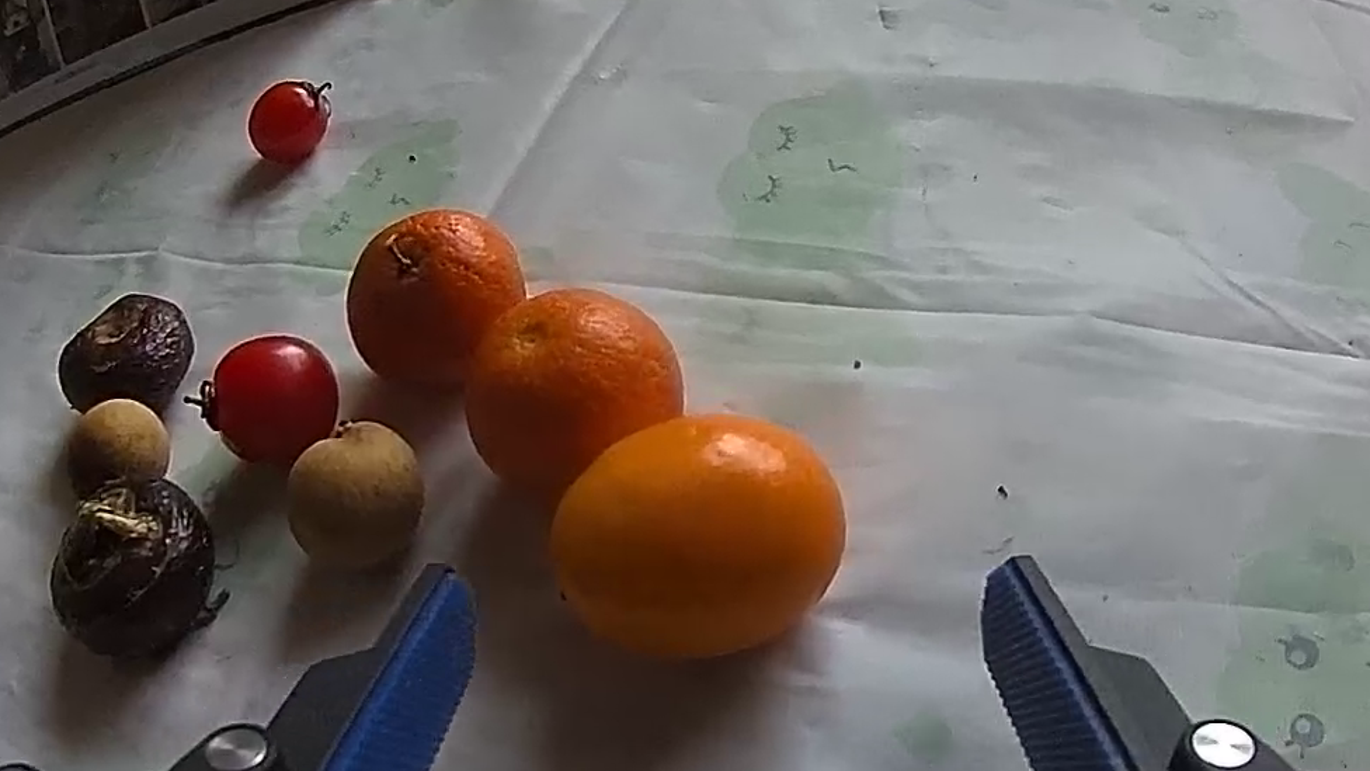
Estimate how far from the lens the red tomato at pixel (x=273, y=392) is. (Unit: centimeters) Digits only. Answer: 16.0
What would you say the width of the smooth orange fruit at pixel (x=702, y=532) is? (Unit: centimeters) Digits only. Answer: 4.4
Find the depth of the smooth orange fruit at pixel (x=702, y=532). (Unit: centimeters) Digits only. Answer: 11.6
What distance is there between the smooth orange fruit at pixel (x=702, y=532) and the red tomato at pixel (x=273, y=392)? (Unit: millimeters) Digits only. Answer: 102
